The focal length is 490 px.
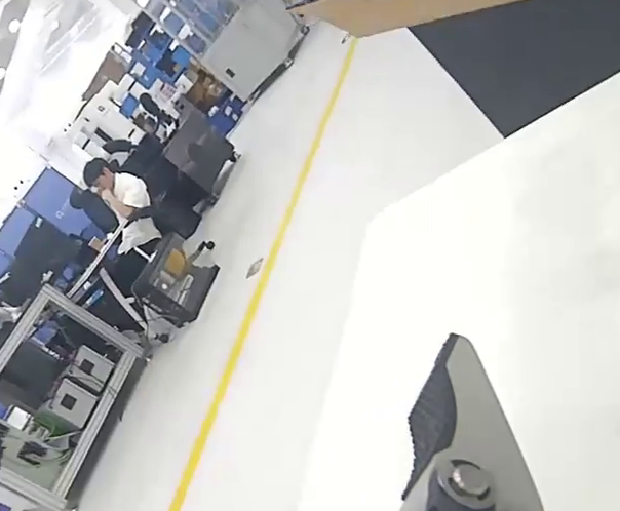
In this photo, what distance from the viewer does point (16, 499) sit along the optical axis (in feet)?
8.08

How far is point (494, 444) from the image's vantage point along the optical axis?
9.7 centimetres

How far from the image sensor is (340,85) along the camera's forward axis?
12.740ft

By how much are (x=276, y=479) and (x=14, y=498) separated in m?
1.95

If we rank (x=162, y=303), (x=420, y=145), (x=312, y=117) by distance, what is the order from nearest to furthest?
(x=420, y=145) → (x=162, y=303) → (x=312, y=117)

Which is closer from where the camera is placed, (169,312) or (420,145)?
(420,145)

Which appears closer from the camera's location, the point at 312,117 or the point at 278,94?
the point at 312,117

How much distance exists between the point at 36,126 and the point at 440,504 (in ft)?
25.50

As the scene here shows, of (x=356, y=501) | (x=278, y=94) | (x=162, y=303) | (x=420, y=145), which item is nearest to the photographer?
(x=356, y=501)

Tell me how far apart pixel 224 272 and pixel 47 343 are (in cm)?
170.3

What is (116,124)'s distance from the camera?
4.61m

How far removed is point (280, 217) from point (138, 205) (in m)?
1.00

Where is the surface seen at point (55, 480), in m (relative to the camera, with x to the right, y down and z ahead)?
(-1.450, 1.315, 2.504)

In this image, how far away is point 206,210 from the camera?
15.423ft

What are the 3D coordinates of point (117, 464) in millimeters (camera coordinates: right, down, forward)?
(-1059, 1182, 2526)

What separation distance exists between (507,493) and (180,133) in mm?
4895

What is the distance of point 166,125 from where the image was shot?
4974mm

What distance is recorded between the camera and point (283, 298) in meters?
2.36

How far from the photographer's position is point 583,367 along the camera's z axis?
1.380 feet

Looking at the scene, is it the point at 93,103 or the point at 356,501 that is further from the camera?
the point at 93,103

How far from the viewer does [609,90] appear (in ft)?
2.00

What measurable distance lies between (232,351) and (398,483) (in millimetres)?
2014

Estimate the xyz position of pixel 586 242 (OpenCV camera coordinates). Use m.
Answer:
(0.241, -0.009, 0.500)
